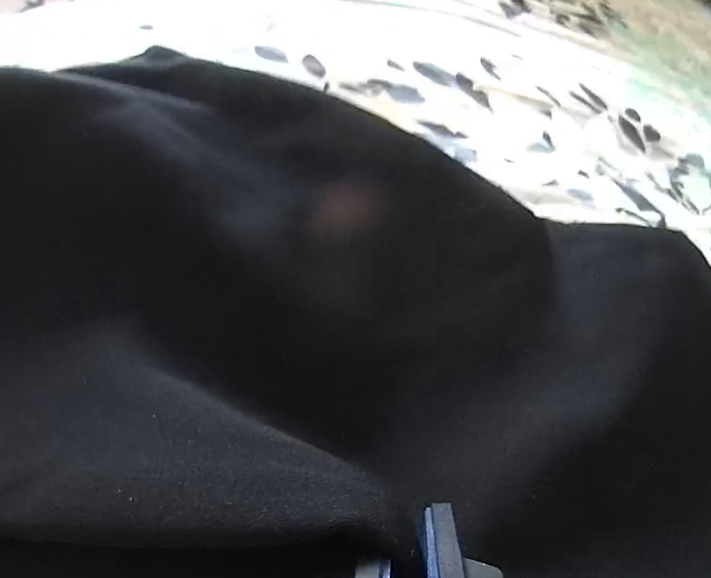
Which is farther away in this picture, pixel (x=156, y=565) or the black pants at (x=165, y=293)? Probably the black pants at (x=165, y=293).
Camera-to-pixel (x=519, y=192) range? Around 10.5 inches.
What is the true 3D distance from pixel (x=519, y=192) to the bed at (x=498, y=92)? 4.6 inches or so.
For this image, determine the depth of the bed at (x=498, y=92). I'd say 13.5 inches.
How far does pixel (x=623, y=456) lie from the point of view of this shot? Approximately 5.6 inches.
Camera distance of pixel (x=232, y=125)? 8.0 inches from the camera.
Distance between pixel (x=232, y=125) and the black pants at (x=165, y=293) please Straight line: 3.3 inches.
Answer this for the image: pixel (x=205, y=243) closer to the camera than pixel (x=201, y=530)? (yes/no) no
